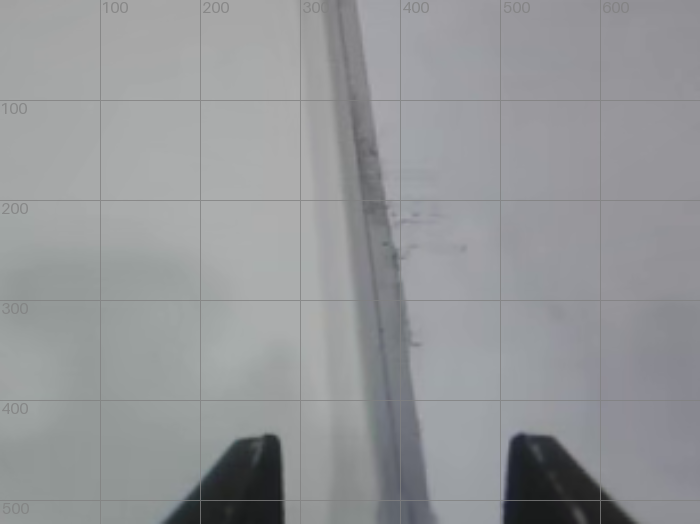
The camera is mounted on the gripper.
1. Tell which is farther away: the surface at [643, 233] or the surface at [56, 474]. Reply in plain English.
Farther: the surface at [643, 233]
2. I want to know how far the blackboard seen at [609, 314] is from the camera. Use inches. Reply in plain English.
I'd say 15 in.
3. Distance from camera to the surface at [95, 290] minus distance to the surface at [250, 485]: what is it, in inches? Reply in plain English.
11 in.
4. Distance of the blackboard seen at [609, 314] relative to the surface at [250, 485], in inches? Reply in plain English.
I'd say 12 in.
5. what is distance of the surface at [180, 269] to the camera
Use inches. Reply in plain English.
16 in.
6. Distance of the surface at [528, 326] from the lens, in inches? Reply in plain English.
The camera is 15 in from the surface at [528, 326].
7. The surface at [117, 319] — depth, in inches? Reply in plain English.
The camera is 15 in from the surface at [117, 319].
